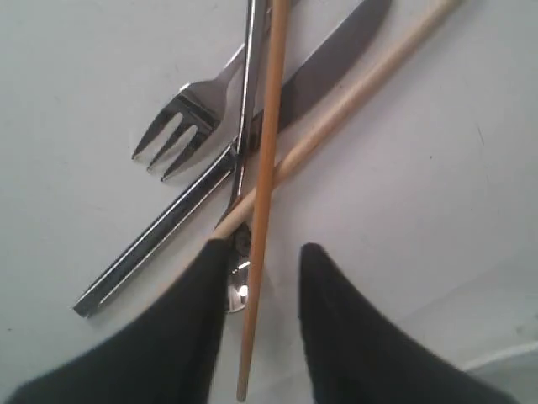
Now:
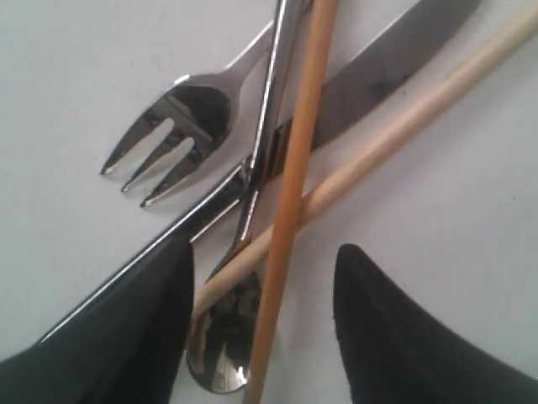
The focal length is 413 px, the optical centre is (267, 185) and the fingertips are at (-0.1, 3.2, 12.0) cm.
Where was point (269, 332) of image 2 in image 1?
[258, 272]
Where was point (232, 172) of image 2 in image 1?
[224, 151]
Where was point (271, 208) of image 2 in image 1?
[254, 174]
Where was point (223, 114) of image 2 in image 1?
[215, 108]
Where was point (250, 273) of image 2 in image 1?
[242, 223]
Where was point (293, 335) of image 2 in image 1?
[277, 270]
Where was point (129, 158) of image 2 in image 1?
[152, 145]
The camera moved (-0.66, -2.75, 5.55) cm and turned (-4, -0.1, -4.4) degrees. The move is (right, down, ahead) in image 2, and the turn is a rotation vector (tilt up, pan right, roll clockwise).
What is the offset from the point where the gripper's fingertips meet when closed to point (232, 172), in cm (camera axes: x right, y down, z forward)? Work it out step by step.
In image 1: (224, 151)
Lens distortion: small
With the camera's turn undone = (224, 151) rotated by (4, 0.1, 4.4) degrees = (228, 119)
Shift in y = 119 - 172 = -53 px
Pixels from centre = 119 - 185 = -66 px
Depth = (focal length * move down - pixels from centre * move ahead) / shift = (413 * (-2.75) - (-66) * 5.55) / (-53) = (-1135.75 - (-366.3)) / (-53) = -769.45 / (-53) = 14.5 cm
Right of the camera = (x - centre x) * depth / focal length = (232 - 267) * 14.5 / 413 = -1.2 cm
Down from the camera = (y - centre y) * depth / focal length = (172 - 185) * 14.5 / 413 = -0.5 cm
From the fingertips = (right, down, depth) - fingertips = (-1.2, -0.5, 14.5) - (-0.1, 3.2, 12.0) = (-1.1, -3.7, 2.5) cm
Between the fingers? no
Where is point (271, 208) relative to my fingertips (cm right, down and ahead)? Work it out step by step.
In image 1: (254, 174)
Lens distortion: small
With the camera's turn undone = (254, 174) rotated by (4, 0.1, 4.4) degrees = (257, 144)
Shift in y = 144 - 208 = -64 px
Pixels from centre = 144 - 185 = -41 px
Depth = (focal length * move down - pixels from centre * move ahead) / shift = (413 * (-2.75) - (-41) * 5.55) / (-64) = (-1135.75 - (-227.55)) / (-64) = -908.2 / (-64) = 14.2 cm
Right of the camera = (x - centre x) * depth / focal length = (271 - 267) * 14.2 / 413 = 0.1 cm
Down from the camera = (y - centre y) * depth / focal length = (208 - 185) * 14.2 / 413 = 0.8 cm
From the fingertips = (right, down, depth) - fingertips = (0.1, 0.8, 14.2) - (-0.1, 3.2, 12.0) = (0.2, -2.4, 2.2) cm
Between the fingers? no
